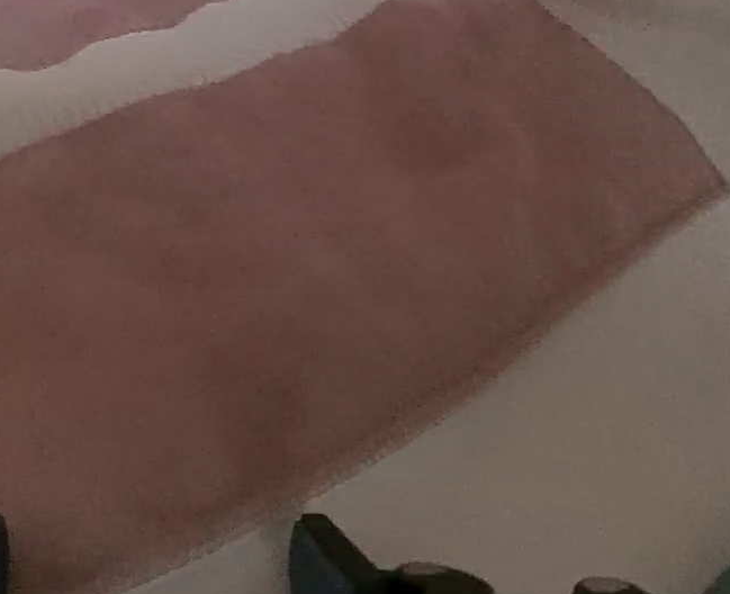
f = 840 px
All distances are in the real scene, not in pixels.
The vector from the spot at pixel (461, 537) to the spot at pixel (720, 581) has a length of 7.2 centimetres.
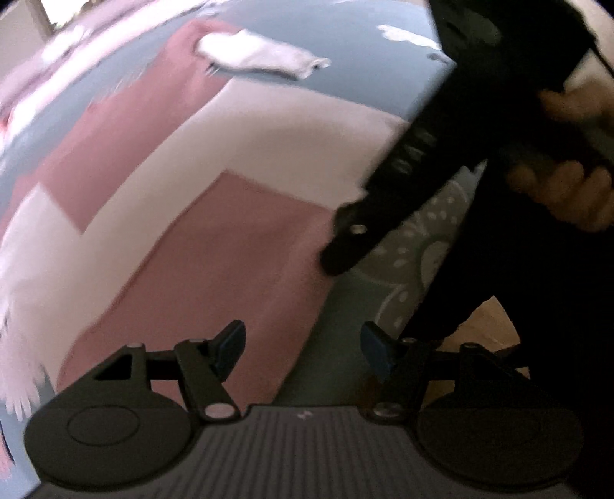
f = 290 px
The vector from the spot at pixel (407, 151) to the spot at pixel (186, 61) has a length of 42.4 centimetres.
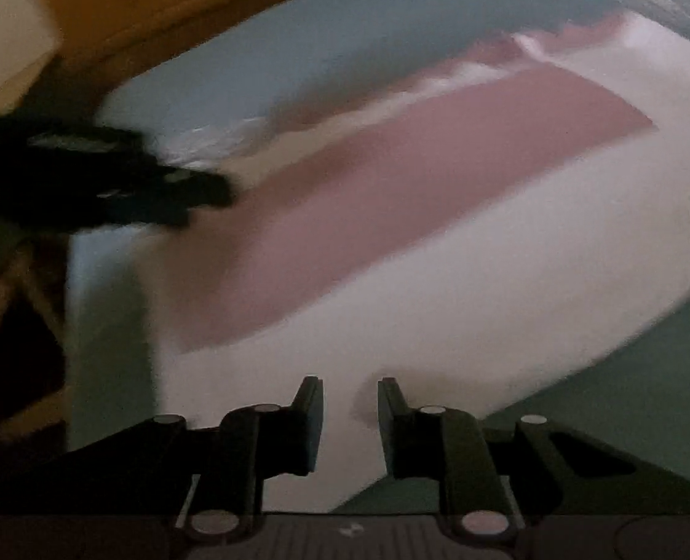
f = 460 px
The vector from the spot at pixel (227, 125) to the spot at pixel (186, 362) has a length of 27.5 centimetres.
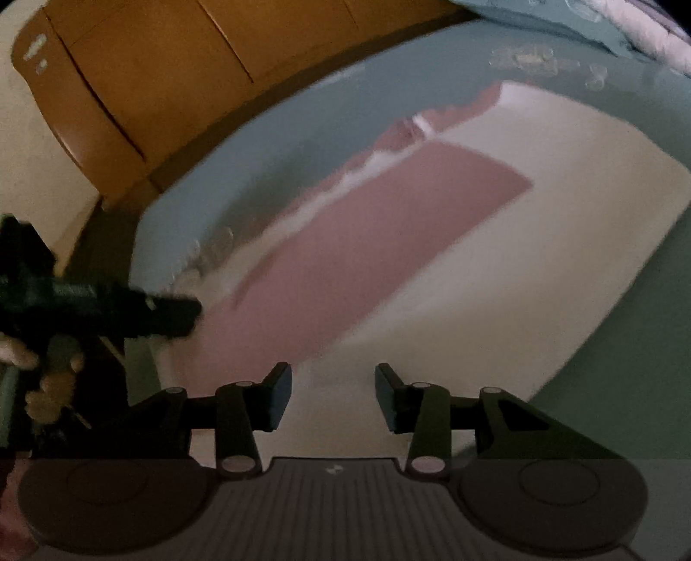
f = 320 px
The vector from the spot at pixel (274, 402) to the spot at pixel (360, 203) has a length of 19.6 centimetres.
